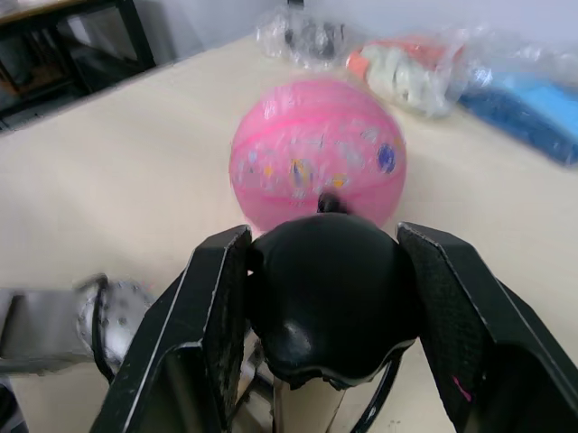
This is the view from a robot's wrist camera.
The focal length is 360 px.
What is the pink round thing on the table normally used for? It looks like a ball, which is normally used for playing games such as throwing and catching.
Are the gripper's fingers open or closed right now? The fingers are held apart, with a rounded black object between them.
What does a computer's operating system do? It manages the computer's hardware and lets other programs run on it.
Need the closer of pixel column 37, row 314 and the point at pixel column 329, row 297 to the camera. The point at pixel column 329, row 297.
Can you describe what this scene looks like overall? A black gripper with two fingers reaches over a pale tabletop, with a rounded black object between the fingers. A pink ball with a colourful pattern sits just beyond it. Further back are some items that look wrapped in clear plastic, including something blue, and a metallic part is at the left edge.
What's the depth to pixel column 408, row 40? 64.4 centimetres.
